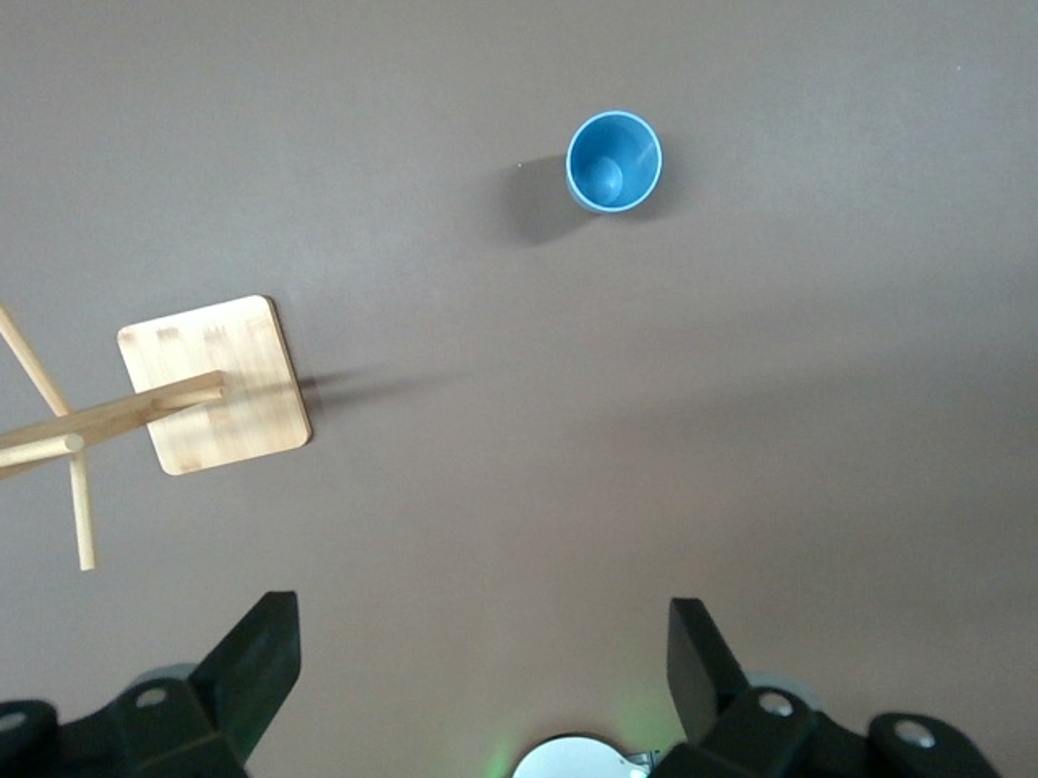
From this photo, how wide is the cup? Give it in metres. Digits only.

0.087

distance the rack at [197, 391] and the cup at [615, 159]
Give it in metres. Digits only.

0.438

